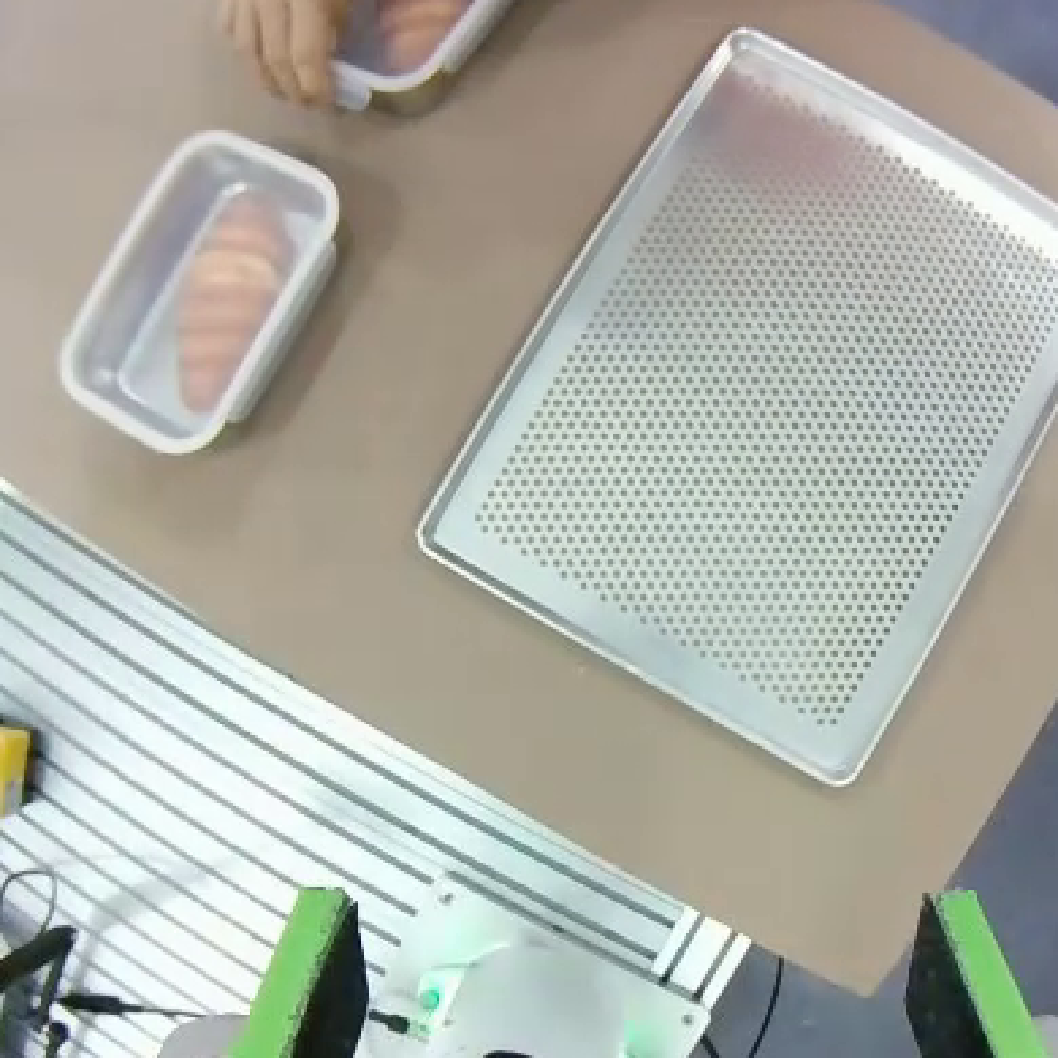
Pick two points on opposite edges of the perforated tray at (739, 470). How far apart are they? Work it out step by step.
Real size ~ 30.8 cm
Edge pixels: (568, 274), (994, 523)
Size in the image = sqrt((994 - 568)**2 + (523 - 274)**2) = 493 px
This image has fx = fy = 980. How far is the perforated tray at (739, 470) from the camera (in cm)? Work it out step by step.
Depth = focal length * real size / size in the image = 980 * 30.8 / 493 = 61.2 cm
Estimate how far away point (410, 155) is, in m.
0.580
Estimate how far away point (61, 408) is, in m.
0.584
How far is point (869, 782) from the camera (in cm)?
59.9
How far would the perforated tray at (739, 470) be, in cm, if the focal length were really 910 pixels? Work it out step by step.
Depth = focal length * real size / size in the image = 910 * 30.8 / 493 = 56.9 cm
